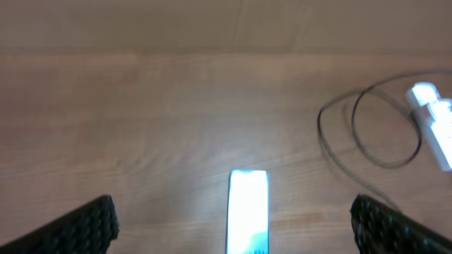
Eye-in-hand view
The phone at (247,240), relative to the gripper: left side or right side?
right
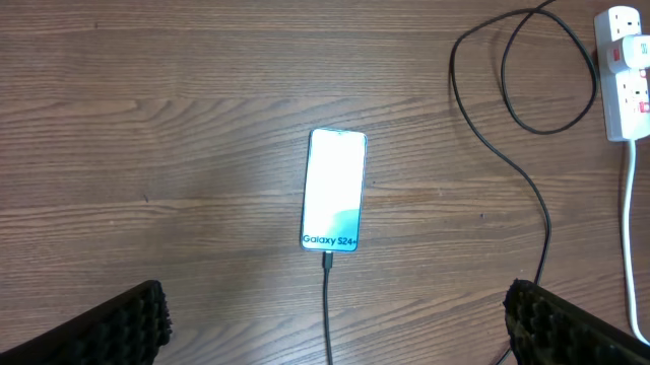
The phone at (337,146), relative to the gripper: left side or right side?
right
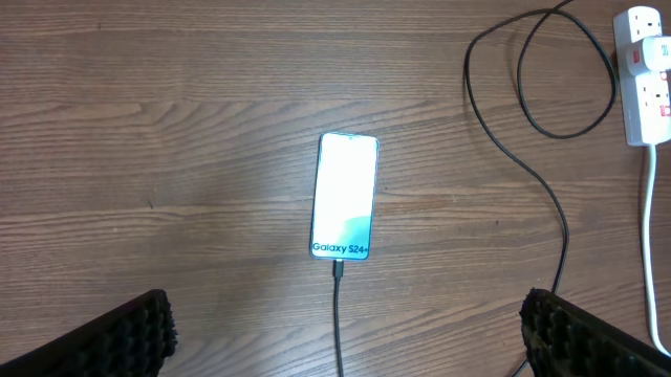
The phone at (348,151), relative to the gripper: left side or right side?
right
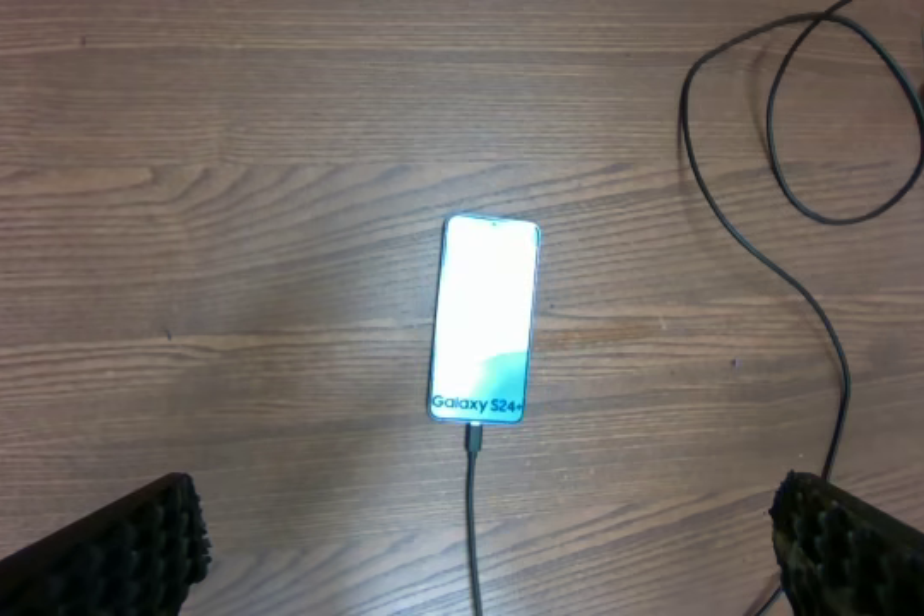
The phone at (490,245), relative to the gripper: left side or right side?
right
